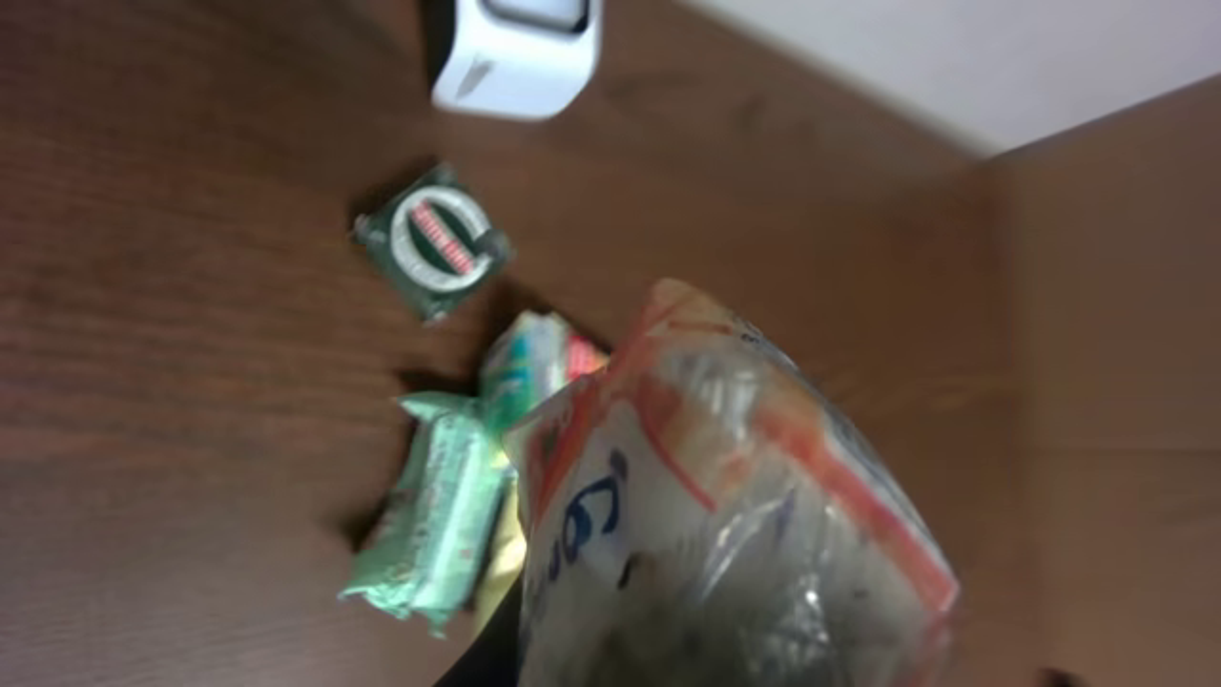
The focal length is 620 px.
Side to side, the width of the packet at [434, 245] is about 63 millimeters.
